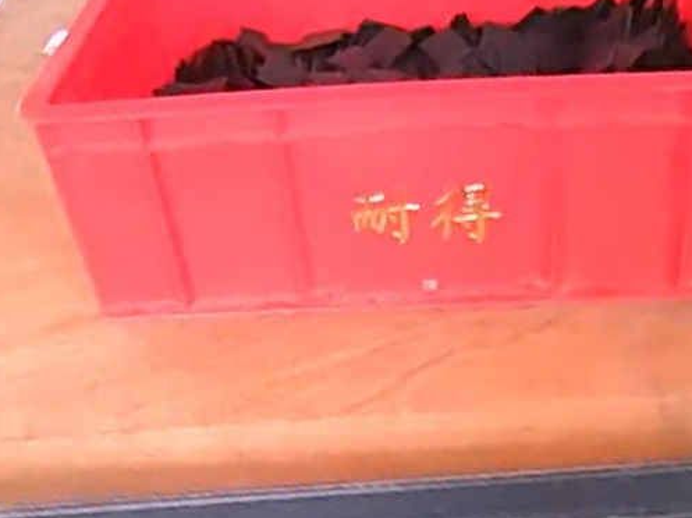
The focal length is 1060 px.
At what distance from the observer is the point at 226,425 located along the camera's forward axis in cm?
56.0

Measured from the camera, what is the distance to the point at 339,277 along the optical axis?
23.69 inches

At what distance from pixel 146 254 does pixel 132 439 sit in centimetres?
10.2

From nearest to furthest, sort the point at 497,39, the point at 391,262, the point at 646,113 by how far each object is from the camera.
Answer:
the point at 646,113, the point at 391,262, the point at 497,39

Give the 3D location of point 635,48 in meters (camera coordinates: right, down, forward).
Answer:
(0.190, -0.138, 0.680)

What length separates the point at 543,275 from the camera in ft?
1.925

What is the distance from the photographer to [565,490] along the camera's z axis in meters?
0.486

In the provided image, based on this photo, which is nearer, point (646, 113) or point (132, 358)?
point (646, 113)

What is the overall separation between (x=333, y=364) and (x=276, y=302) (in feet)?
0.178

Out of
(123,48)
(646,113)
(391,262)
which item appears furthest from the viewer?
(123,48)

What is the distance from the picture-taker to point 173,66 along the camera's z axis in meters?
0.731

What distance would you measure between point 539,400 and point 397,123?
159mm

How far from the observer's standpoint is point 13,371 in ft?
2.011

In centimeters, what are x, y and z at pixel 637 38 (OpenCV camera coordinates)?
(19.2, -14.6, 68.5)

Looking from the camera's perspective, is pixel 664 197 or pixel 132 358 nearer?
pixel 664 197

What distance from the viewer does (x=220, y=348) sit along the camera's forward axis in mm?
604

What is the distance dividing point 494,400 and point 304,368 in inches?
4.23

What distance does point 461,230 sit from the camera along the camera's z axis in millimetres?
571

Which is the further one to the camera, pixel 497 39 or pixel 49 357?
pixel 497 39

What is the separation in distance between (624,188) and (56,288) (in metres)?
0.347

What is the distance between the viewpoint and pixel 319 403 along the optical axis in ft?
1.855

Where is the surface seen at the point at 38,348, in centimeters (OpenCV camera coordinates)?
(-17.5, 5.1, 62.6)

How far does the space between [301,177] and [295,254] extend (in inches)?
2.10
